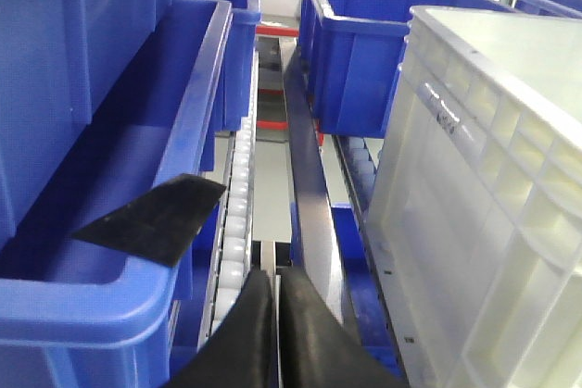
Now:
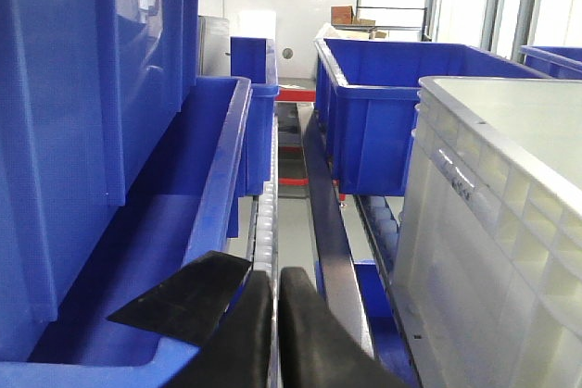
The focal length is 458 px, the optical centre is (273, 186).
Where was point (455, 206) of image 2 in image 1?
[437, 141]
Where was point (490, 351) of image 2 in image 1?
[461, 284]
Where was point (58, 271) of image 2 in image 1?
[16, 187]
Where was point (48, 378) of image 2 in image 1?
[4, 293]
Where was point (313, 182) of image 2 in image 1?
[293, 120]
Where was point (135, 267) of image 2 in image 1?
[106, 196]
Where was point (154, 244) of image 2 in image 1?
[125, 175]
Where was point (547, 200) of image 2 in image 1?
[537, 130]
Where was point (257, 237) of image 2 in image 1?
[233, 173]
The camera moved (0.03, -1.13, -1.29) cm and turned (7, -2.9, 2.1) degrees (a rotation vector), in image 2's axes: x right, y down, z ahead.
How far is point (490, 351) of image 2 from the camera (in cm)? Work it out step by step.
In image 1: (461, 284)
Lens distortion: small
Corrected for the turn = (461, 284) rotated by (-7, 2.9, -2.1) degrees = (501, 340)
Shift in x = 501 - 490 = 11 px
Pixels from centre = 501 - 273 = 228 px
Depth = (focal length * move right - pixels from centre * move ahead) / shift = (458 * 0.03 - 228 * (-1.29)) / 11 = (13.74 - (-294.12)) / 11 = 307.86 / 11 = 28.0 cm
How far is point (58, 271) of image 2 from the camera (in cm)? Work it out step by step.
In image 1: (16, 187)
Lens distortion: small
Corrected for the turn = (16, 187) rotated by (-7, 2.9, -2.1) degrees = (45, 251)
Shift in y = 251 - 271 = -20 px
Pixels from centre = 251 - 186 = 65 px
Depth = (focal length * move down - pixels from centre * move ahead) / shift = (458 * (-1.13) - 65 * (-1.29)) / (-20) = (-517.54 - (-83.85)) / (-20) = -433.69 / (-20) = 21.7 cm
